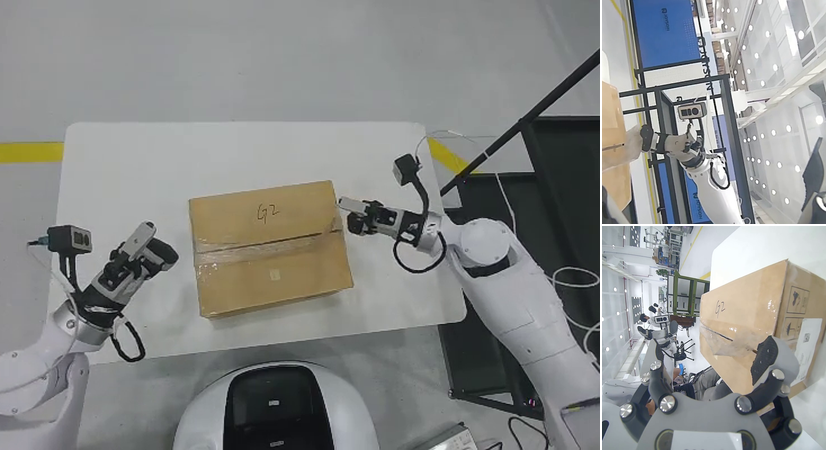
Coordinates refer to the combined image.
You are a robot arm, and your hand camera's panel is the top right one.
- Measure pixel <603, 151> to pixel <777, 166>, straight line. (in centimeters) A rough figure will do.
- about 669 centimeters
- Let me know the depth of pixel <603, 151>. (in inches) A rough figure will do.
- about 13 inches
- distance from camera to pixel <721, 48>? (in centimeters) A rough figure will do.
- about 577 centimeters
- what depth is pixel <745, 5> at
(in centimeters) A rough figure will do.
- about 570 centimeters
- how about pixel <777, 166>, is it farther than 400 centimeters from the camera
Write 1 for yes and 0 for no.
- 1
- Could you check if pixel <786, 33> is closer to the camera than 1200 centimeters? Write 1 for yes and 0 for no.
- 1
